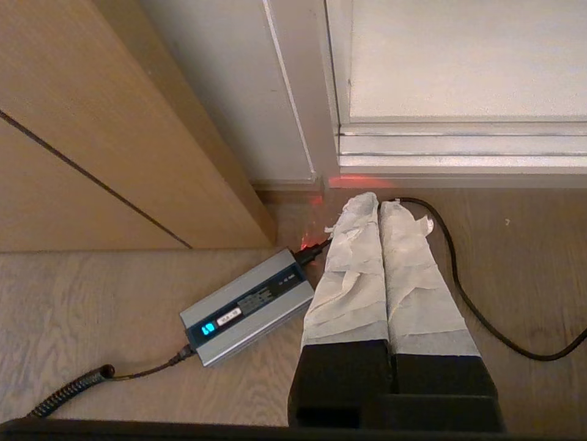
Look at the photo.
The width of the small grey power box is 10 cm.
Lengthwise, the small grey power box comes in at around 22 cm.
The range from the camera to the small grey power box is 67 cm.
